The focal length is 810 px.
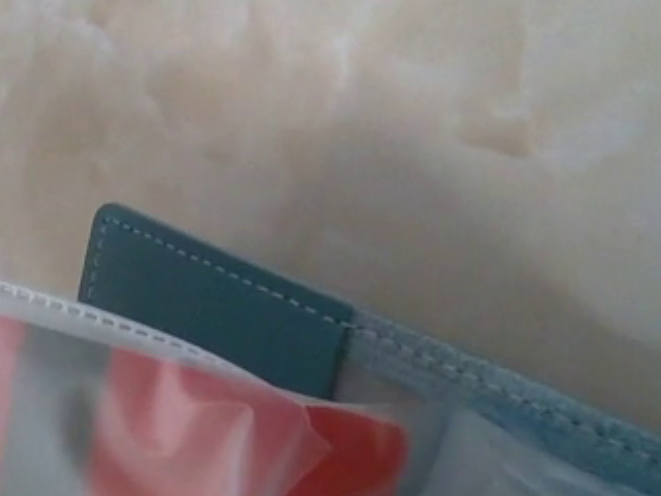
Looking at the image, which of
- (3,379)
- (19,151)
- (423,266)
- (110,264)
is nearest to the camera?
(3,379)

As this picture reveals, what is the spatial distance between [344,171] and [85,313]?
0.05 metres

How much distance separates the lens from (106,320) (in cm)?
9.7

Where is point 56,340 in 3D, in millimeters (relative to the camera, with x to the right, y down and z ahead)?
(-34, 11, 96)

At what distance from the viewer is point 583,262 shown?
108 millimetres

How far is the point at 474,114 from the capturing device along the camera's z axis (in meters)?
0.12

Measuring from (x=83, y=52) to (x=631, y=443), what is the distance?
0.15 metres

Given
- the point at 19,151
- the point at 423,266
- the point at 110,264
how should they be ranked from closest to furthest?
the point at 423,266, the point at 110,264, the point at 19,151

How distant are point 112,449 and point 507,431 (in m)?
0.05

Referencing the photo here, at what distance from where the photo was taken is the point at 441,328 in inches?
4.66

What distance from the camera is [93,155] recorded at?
0.586ft

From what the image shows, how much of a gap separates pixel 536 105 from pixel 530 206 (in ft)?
0.05

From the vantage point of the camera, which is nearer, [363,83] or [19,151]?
[363,83]

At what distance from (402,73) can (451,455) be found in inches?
2.31

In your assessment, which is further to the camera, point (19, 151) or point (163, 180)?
point (19, 151)

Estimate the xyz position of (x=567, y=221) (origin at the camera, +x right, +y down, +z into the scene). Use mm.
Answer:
(30, -3, 110)

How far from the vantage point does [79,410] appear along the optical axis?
0.10m

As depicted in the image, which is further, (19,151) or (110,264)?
(19,151)

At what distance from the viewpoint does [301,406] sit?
98 mm

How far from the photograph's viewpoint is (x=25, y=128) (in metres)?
0.20

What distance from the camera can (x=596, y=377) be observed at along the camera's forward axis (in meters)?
0.10

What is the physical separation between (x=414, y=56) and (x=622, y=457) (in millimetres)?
66

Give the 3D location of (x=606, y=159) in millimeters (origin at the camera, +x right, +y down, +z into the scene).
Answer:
(34, -11, 108)
